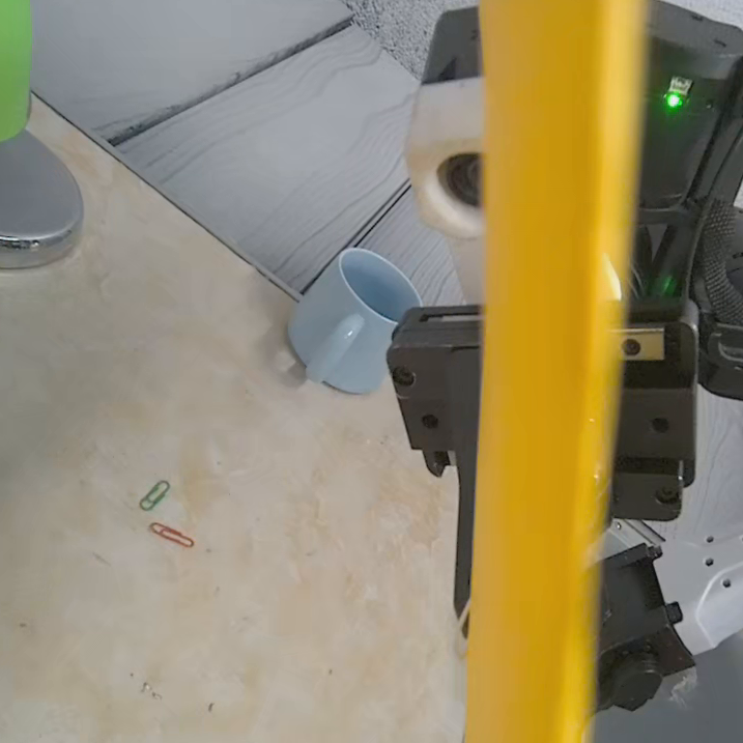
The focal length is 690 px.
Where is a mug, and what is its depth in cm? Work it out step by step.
Position in the image: (350, 322)
Edge pixels: (321, 382), (381, 256)
Span in pixels = sqrt((381 - 321)^2 + (382 - 256)^2) = 140 px
True span: about 12.5 cm
Distance = focal length * true span / span in pixels = 690 * 12.5 / 140 = 61.6 cm
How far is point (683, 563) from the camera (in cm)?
46.7
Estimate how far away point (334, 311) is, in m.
0.592
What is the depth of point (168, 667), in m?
0.393
